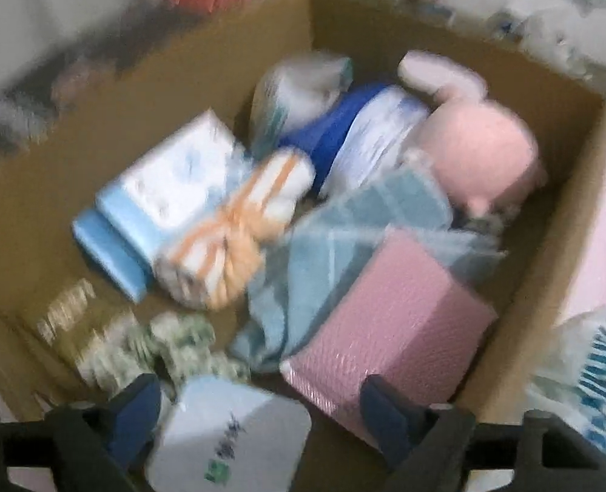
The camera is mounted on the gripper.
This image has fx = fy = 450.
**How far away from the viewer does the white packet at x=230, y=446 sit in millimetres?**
200 millimeters

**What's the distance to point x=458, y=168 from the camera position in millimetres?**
294 millimeters

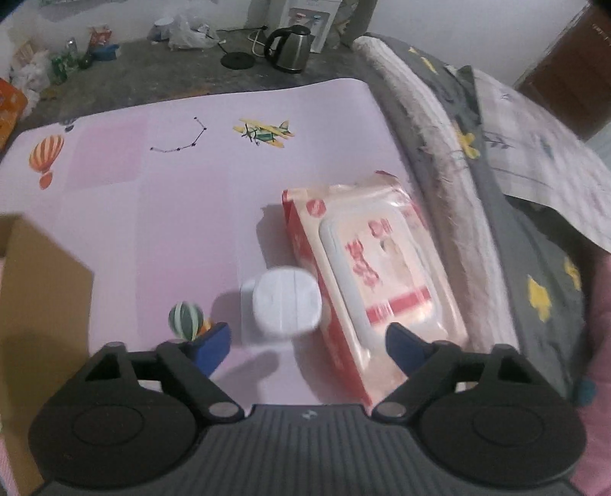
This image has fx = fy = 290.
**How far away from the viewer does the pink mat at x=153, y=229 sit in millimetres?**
237 millimeters

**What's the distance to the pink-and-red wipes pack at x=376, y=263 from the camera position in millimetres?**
214 millimeters

